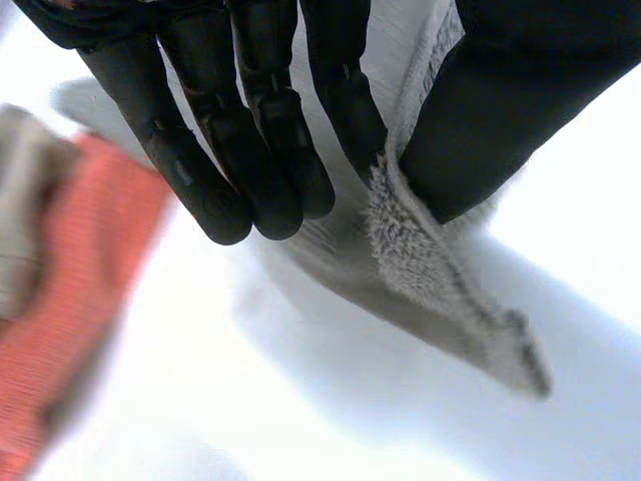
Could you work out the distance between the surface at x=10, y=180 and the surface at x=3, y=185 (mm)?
5 mm

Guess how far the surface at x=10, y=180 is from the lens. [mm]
237 mm

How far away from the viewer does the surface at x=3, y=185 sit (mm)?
234 mm

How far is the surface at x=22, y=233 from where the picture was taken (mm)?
231 mm

